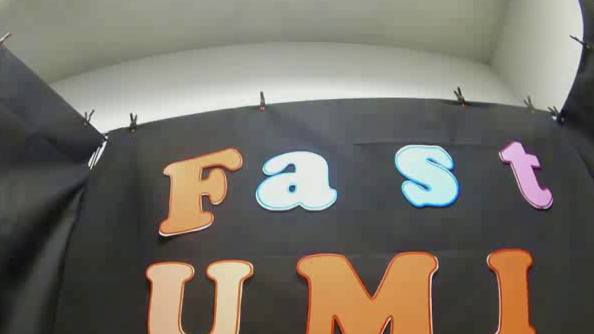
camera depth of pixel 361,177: 87.1 cm
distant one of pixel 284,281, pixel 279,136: pixel 279,136
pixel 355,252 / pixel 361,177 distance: 24.7 cm
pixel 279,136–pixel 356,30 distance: 143.0 cm
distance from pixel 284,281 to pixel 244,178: 34.9 cm
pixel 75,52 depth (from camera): 176.9 cm
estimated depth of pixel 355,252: 71.4 cm
